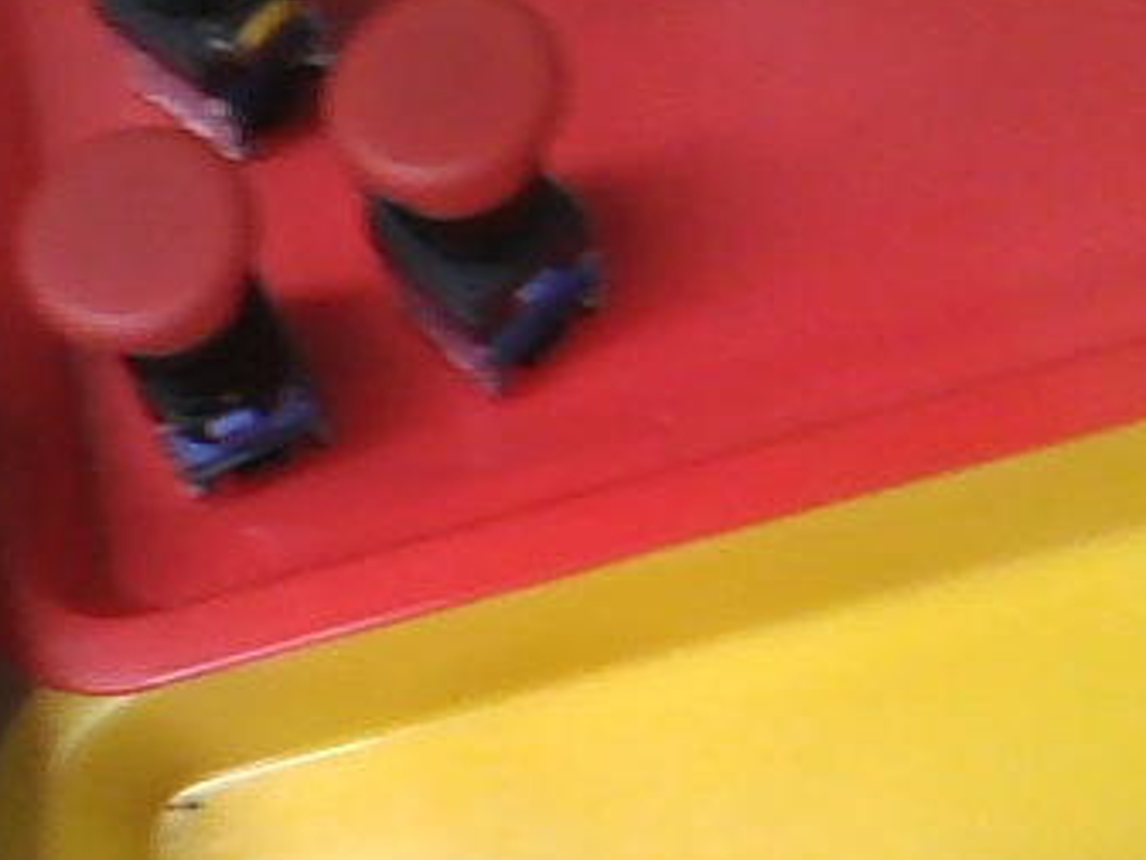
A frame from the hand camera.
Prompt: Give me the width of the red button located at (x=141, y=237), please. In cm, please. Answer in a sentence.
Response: The true width of the red button located at (x=141, y=237) is 3.7 cm.

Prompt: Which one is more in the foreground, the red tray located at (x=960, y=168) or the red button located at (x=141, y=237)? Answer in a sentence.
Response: Comparing the red tray located at (x=960, y=168) with the red button located at (x=141, y=237), the nearer to the camera is the red button.

